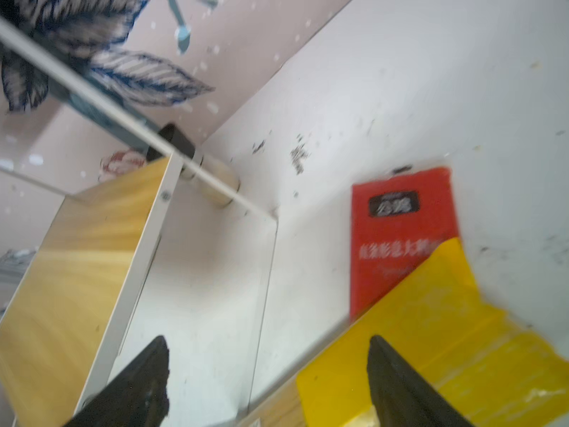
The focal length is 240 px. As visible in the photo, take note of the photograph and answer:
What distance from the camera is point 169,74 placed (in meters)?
0.450

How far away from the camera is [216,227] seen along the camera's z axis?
1.253 ft

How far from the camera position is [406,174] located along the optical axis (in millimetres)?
230

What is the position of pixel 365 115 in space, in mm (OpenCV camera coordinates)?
(101, -117, 309)

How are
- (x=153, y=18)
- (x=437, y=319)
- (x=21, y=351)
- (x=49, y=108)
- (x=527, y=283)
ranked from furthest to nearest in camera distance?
(x=49, y=108) → (x=153, y=18) → (x=21, y=351) → (x=527, y=283) → (x=437, y=319)

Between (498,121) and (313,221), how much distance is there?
190 mm

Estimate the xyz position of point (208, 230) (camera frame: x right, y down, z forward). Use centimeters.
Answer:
(-12.8, 2.7, 39.0)

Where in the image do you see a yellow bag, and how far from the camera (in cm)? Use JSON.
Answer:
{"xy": [427, 332], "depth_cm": 15.7}

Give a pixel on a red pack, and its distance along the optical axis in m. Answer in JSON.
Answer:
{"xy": [401, 235], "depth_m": 0.207}

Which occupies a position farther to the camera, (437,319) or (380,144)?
(380,144)

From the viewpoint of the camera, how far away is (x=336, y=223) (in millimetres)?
273

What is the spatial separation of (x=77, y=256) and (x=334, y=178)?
28.7 cm

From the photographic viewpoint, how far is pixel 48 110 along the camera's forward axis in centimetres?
42.9

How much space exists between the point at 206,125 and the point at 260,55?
18.1cm

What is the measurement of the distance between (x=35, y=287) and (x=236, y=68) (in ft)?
1.504

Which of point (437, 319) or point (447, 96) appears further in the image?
point (447, 96)

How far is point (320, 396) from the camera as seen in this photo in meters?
0.179

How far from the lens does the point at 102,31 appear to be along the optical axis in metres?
0.379

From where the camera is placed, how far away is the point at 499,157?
216 millimetres
